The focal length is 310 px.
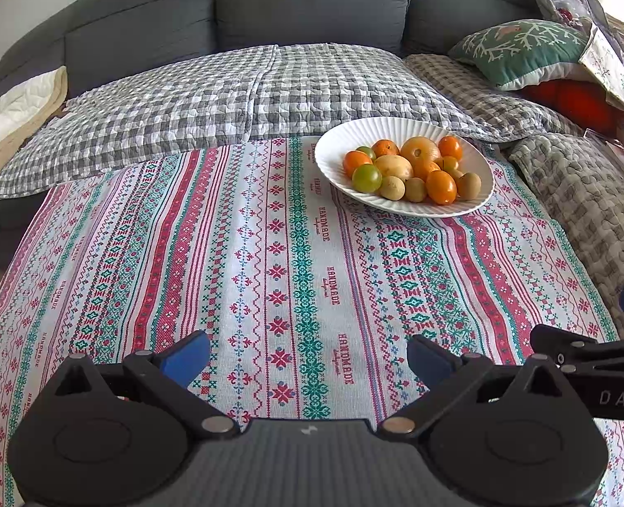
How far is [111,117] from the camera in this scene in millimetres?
430

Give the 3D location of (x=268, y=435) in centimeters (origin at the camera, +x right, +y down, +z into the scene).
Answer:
(-0.9, 3.8, 5.6)

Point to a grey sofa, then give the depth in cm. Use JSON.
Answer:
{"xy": [235, 19], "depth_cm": 69.1}

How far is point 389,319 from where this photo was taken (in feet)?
0.790

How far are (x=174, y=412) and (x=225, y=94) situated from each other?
479 millimetres

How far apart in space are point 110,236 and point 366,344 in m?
0.319

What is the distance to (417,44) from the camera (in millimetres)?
719

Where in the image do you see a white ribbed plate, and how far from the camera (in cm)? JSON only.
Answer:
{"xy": [347, 143], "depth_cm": 37.5}

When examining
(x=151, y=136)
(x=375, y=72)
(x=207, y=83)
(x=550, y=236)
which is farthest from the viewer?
(x=375, y=72)

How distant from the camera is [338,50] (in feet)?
2.204

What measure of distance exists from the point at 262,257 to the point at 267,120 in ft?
0.785

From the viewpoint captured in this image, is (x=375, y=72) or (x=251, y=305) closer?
(x=251, y=305)

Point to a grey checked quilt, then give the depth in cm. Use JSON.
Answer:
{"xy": [235, 93], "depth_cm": 42.7}

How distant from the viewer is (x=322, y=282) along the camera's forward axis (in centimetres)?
27.2

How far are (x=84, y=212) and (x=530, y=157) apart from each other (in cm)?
66.2

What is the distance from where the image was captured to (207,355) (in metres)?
0.135

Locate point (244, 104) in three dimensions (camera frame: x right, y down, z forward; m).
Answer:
(-0.100, -0.224, 0.414)

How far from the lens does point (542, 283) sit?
0.250 meters

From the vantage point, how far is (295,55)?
65.2cm
